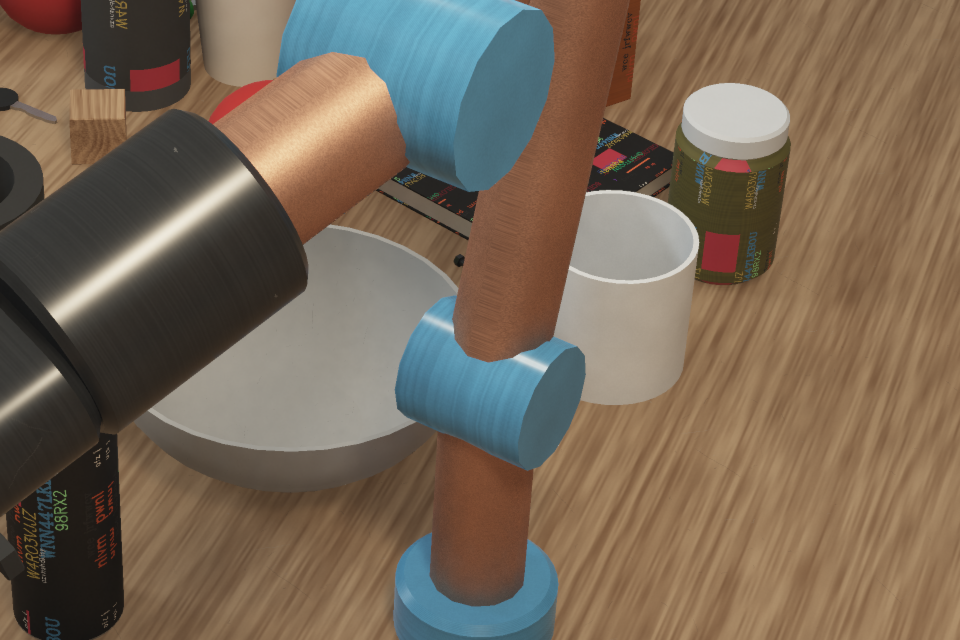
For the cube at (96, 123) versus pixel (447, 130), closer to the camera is pixel (447, 130).
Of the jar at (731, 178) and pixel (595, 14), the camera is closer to pixel (595, 14).
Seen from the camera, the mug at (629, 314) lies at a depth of 1.38 metres.
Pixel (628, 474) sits 1.37 metres from the camera.
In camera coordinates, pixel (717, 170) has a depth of 1.45 metres.
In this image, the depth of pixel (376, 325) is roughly 1.42 metres.
